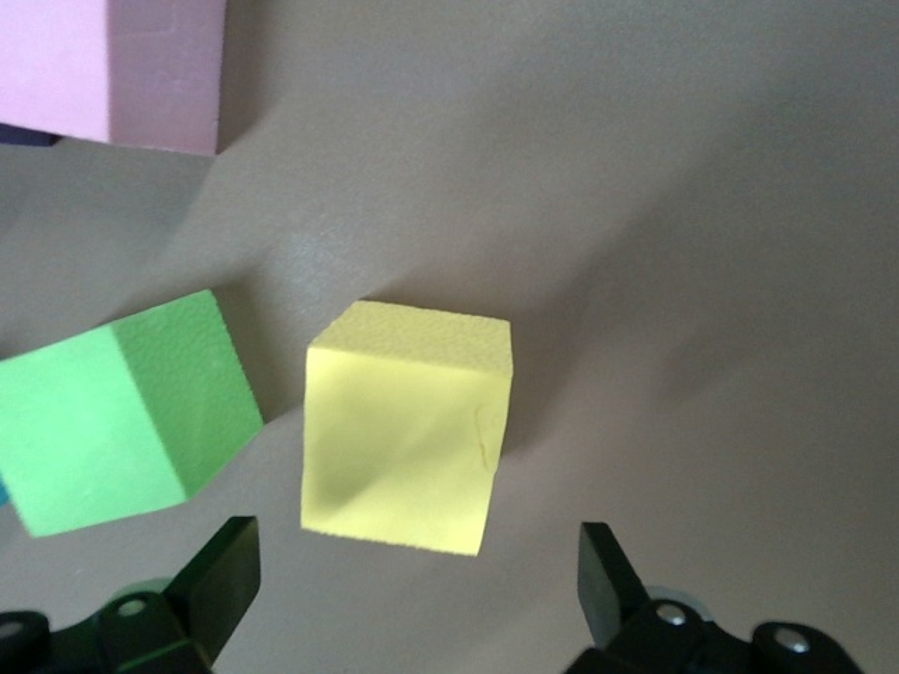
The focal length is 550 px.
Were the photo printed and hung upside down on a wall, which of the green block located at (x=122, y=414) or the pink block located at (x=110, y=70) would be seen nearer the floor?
the pink block
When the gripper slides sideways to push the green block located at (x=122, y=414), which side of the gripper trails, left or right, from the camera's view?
right
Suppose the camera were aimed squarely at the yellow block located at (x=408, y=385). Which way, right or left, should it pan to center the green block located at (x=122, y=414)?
left
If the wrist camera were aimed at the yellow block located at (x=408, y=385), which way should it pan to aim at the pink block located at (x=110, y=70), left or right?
left
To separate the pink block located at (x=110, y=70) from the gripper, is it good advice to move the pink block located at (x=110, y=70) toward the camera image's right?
no
